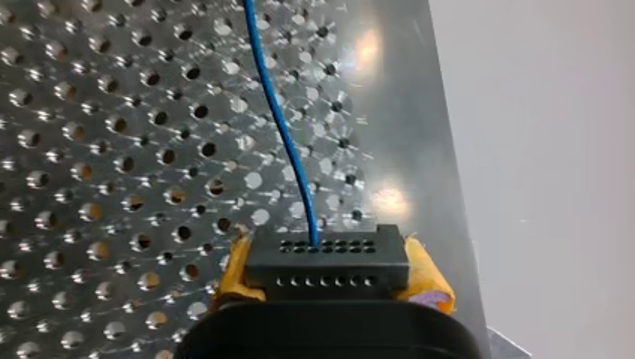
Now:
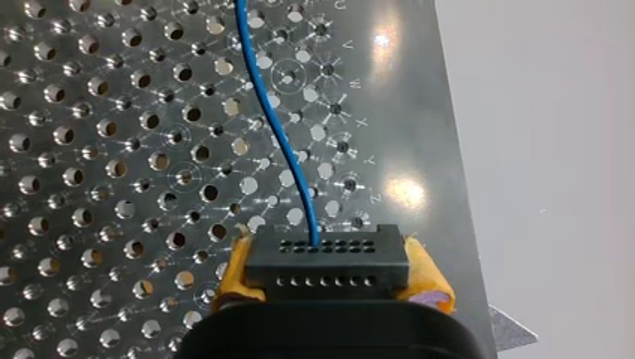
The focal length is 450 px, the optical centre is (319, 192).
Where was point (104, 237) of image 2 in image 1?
[110, 230]
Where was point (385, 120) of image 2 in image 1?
[384, 117]
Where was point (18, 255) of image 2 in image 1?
[26, 248]
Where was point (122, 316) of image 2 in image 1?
[127, 308]
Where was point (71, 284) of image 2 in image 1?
[77, 277]
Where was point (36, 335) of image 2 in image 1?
[42, 328]
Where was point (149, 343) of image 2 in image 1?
[152, 334]
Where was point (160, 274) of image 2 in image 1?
[166, 266]
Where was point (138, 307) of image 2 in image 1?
[142, 300]
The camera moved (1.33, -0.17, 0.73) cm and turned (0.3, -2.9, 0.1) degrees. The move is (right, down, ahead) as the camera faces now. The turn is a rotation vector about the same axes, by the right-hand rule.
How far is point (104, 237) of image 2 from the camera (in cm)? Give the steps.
Same point in image 1: (110, 230)
Lens distortion: small
With the camera's turn undone = (110, 230) rotated by (-0.3, 2.9, -0.1) degrees = (137, 232)
Shift in x = 137 - 104 = 33 px
Pixels from centre = 137 - 319 = -182 px
Depth = (focal length * move right - pixels from centre * move ahead) / shift = (450 * 1.33 - (-182) * 0.73) / 33 = (598.5 - (-132.86)) / 33 = 731.36 / 33 = 22.2 cm
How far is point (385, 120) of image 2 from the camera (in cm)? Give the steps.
Same point in image 1: (384, 117)
Lens distortion: small
With the camera's turn undone = (384, 117) rotated by (-0.3, 2.9, -0.1) degrees = (407, 119)
Shift in x = 407 - 385 = 22 px
Pixels from centre = 407 - 319 = 88 px
Depth = (focal length * move right - pixels from centre * move ahead) / shift = (450 * 1.33 - 88 * 0.73) / 22 = (598.5 - 64.24) / 22 = 534.26 / 22 = 24.3 cm
